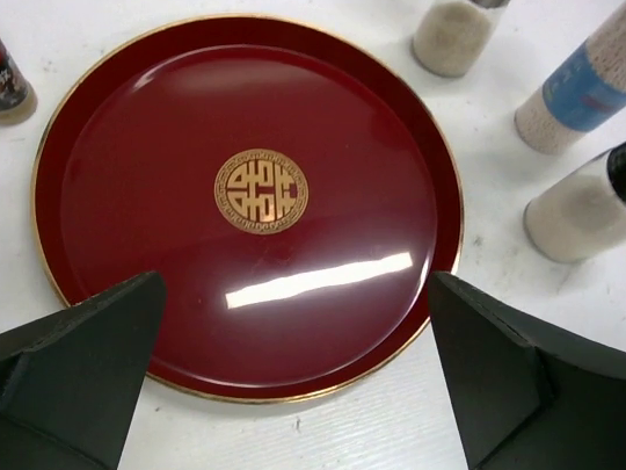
**Question:** Nearer to camera: pixel 2,264, or pixel 512,388?
[1] pixel 512,388
[2] pixel 2,264
**Answer:** [1] pixel 512,388

**Question:** So how far is pixel 512,388 from pixel 125,259?
[1] 190 mm
[2] 271 mm
[3] 133 mm
**Answer:** [2] 271 mm

**Question:** For this image, determine the depth of pixel 58,293.
[1] 63 mm
[2] 265 mm
[3] 129 mm
[4] 30 mm
**Answer:** [2] 265 mm

**Question:** In this picture, how far from the camera is pixel 208,347?
[1] 293 mm
[2] 603 mm
[3] 1242 mm
**Answer:** [1] 293 mm

